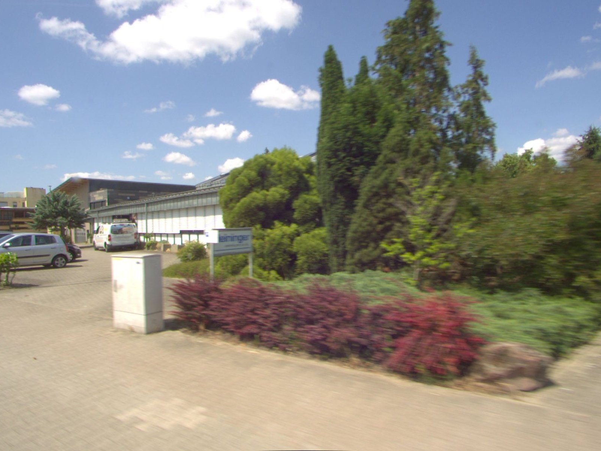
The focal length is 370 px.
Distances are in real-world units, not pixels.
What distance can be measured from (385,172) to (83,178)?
59.2 meters

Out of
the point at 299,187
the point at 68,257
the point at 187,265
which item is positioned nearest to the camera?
the point at 299,187

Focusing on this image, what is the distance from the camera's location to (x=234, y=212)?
32.0 ft

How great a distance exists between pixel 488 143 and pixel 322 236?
6573 mm

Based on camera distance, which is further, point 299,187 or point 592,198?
point 299,187

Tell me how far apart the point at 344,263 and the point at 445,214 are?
2478 millimetres

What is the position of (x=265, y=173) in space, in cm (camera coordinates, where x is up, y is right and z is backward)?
(139, -98, -1019)

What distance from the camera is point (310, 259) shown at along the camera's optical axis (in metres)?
9.43

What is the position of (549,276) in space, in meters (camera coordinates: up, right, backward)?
(-0.76, 3.84, -5.64)

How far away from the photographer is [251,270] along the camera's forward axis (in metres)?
9.19

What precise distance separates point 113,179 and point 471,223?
61.2m

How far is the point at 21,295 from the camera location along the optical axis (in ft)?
29.4

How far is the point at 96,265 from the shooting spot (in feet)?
55.6

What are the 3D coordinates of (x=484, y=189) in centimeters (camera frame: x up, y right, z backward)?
(71, 375, -752)

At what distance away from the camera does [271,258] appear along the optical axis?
9.36 metres

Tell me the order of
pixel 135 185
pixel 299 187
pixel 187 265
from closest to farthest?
pixel 299 187 → pixel 187 265 → pixel 135 185

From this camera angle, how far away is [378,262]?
7.12 m

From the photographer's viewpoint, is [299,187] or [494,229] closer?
[494,229]

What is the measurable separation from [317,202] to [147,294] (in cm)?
567

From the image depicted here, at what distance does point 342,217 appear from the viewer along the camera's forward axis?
319 inches

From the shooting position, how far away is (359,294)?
5527 mm

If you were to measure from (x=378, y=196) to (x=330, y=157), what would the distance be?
4.67 feet
